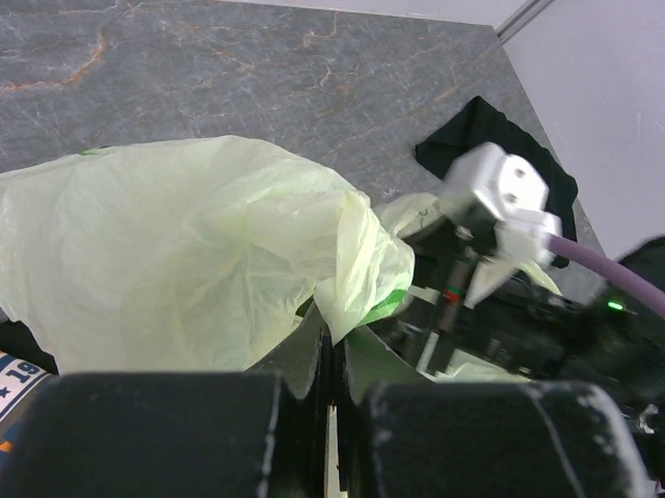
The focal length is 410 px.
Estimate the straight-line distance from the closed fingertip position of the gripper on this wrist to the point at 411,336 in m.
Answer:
0.10

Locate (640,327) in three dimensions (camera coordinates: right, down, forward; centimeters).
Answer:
(13.2, 3.4, 17.6)

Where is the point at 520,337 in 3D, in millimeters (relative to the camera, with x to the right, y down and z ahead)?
(102, 49, 229)

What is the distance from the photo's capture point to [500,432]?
0.102ft

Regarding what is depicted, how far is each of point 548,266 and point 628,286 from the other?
573 mm

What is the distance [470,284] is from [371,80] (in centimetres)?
47.4

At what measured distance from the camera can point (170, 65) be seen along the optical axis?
0.45 meters

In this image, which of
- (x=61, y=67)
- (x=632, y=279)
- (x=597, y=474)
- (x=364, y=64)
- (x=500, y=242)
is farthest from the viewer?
(x=364, y=64)

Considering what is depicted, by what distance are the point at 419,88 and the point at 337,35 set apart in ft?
0.51

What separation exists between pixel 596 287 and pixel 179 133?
743 millimetres

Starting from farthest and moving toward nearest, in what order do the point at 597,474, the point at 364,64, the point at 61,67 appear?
the point at 364,64 → the point at 61,67 → the point at 597,474

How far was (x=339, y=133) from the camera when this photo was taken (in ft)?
1.78

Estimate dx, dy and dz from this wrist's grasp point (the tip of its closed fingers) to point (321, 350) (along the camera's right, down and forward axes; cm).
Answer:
(-0.2, 0.4, -5.5)

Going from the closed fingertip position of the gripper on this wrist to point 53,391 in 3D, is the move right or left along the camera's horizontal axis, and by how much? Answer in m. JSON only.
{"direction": "left", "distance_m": 0.022}

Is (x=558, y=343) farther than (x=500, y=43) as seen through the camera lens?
No

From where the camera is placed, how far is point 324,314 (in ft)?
0.39

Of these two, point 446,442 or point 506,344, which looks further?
point 506,344

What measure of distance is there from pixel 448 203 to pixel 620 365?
114 mm

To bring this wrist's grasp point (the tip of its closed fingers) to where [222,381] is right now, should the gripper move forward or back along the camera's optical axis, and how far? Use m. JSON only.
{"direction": "back", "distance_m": 0.116}

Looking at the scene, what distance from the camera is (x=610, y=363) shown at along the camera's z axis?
0.20 metres

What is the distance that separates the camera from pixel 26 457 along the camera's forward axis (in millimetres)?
30

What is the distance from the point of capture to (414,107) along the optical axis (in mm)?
637

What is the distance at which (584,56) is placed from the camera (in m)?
0.77

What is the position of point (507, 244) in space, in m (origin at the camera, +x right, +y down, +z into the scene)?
(0.079, -0.003, 0.190)

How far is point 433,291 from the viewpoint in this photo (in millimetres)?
228

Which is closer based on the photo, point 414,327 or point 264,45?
point 414,327

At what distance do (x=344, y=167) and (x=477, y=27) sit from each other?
1.711 feet
